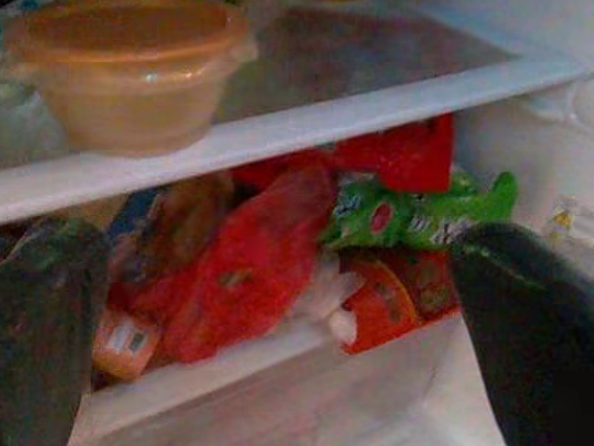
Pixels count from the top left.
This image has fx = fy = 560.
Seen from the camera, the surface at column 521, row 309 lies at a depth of eight centimetres.
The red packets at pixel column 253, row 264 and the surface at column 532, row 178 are twenty-seven centimetres apart.
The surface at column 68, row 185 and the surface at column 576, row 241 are forty-two centimetres apart.
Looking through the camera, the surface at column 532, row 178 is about fifty centimetres away.
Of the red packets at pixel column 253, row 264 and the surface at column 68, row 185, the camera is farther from the red packets at pixel column 253, row 264.
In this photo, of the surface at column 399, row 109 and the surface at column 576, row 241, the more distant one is the surface at column 576, row 241.
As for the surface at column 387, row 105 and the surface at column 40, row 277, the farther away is the surface at column 387, row 105.
